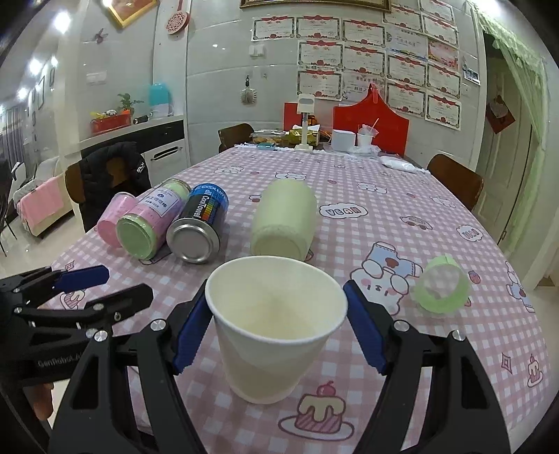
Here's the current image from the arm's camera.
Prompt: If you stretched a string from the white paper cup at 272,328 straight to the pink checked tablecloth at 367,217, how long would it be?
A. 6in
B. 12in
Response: B

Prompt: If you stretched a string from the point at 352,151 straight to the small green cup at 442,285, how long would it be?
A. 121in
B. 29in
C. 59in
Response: B

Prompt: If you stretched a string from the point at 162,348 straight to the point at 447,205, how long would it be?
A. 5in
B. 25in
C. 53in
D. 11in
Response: B

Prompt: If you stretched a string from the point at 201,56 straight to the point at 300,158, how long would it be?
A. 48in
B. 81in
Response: A

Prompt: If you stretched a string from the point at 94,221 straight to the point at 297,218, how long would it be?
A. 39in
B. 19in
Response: A

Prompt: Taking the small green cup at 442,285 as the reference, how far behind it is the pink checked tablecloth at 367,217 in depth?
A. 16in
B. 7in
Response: B

